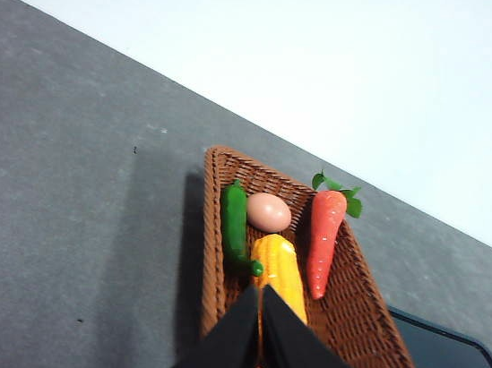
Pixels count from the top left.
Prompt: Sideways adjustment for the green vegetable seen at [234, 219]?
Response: 2.8 cm left.

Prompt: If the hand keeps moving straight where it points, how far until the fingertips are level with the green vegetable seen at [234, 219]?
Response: 28.1 cm.

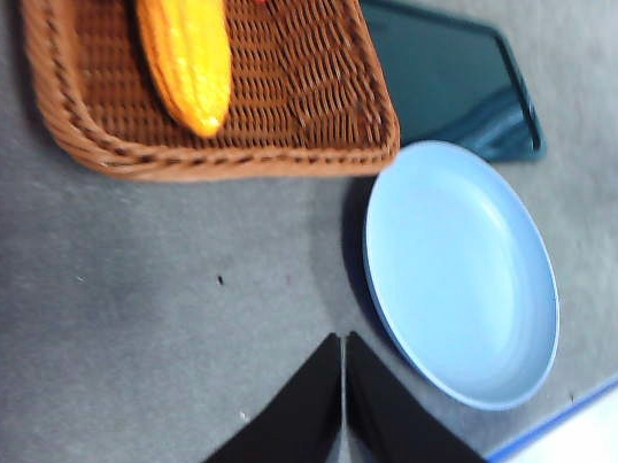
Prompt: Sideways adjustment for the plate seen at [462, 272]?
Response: 9.3 cm right.

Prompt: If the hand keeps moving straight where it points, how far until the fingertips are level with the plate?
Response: 27.2 cm.

